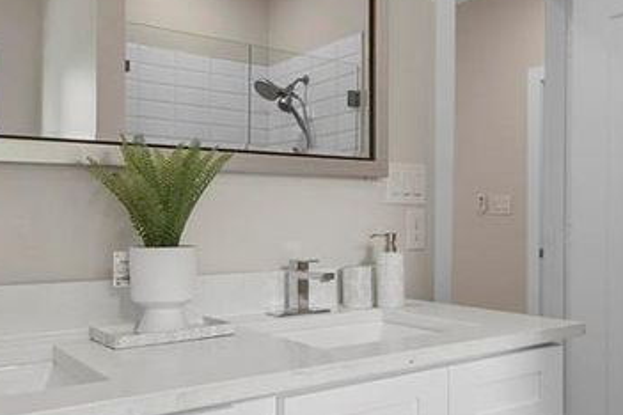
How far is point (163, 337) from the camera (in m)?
1.225
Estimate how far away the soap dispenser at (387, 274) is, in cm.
171.9
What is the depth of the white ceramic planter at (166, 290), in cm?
125.2
